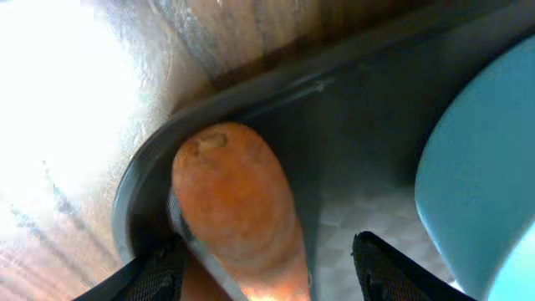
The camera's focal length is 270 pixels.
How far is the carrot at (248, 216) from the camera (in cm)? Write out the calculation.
True size ≈ 2.8 cm
Opposite edges: (195, 236), (292, 201)
Size in the image = √((292 − 195)² + (236 − 201)²) = 103 px
Depth = focal length × true size / size in the image = 270 × 2.8 / 103 = 7.3 cm
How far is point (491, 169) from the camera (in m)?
0.075
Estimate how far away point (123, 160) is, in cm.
8.2
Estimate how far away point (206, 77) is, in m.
0.075
